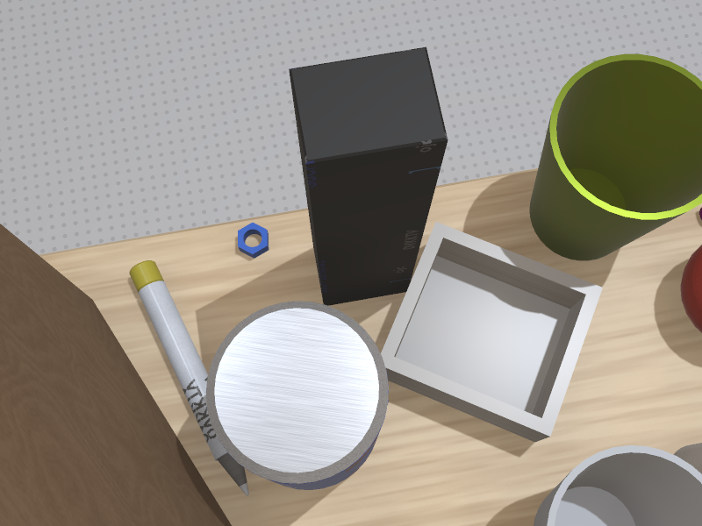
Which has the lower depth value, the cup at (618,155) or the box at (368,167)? box
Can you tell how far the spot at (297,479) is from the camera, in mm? 333
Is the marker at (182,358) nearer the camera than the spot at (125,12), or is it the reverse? marker at (182,358)
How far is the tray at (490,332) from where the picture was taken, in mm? 456
